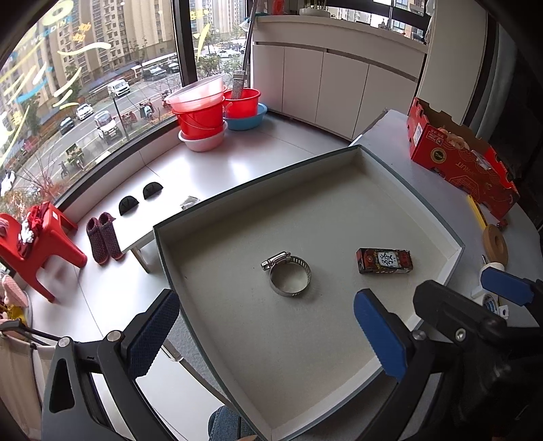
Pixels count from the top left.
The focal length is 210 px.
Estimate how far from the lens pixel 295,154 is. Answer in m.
Looks like 1.194 metres.

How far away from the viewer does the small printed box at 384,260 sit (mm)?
Its depth is about 181 millimetres.

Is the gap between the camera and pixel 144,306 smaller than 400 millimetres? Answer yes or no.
No.

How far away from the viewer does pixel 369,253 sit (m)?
Estimated at 0.185 metres.

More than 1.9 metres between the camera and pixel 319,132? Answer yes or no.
No.

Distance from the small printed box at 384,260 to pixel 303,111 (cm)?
141.7 centimetres or so.

